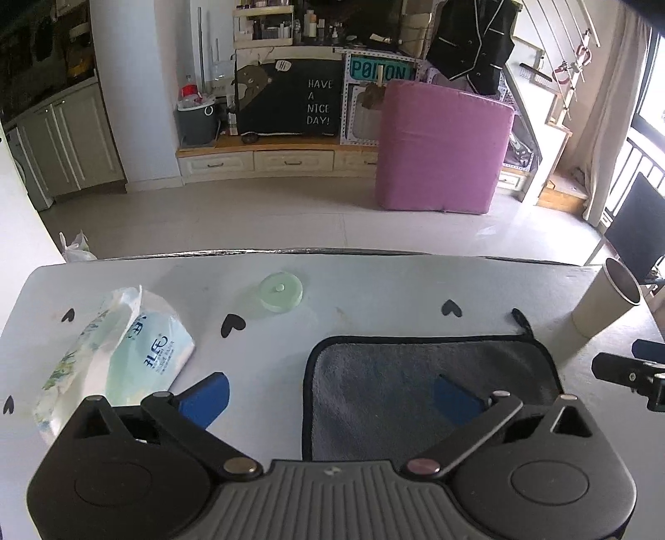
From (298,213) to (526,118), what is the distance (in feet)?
5.272

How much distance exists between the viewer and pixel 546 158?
1652 millimetres

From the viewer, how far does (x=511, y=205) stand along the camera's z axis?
192.4 centimetres

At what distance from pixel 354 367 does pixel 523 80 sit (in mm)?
2018

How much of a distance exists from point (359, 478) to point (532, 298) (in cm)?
43.8

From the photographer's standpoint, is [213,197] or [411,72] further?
[213,197]

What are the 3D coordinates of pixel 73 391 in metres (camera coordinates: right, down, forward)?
(-0.233, 0.081, 0.200)

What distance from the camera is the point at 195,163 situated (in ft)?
5.518

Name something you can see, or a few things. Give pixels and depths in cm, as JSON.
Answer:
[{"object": "lid", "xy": [281, 292], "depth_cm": 34.7}]

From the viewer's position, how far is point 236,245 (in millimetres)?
1473

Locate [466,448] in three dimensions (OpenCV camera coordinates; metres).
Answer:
(0.034, 0.037, 0.067)

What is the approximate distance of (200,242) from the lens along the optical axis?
1477 mm

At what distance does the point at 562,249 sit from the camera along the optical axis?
1.696 m

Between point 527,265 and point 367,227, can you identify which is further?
point 367,227

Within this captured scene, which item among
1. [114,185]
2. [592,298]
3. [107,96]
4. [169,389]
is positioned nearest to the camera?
[169,389]

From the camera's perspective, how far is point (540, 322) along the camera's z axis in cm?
35.9

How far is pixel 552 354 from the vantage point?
0.328 meters

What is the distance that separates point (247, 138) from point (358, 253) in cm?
164.9
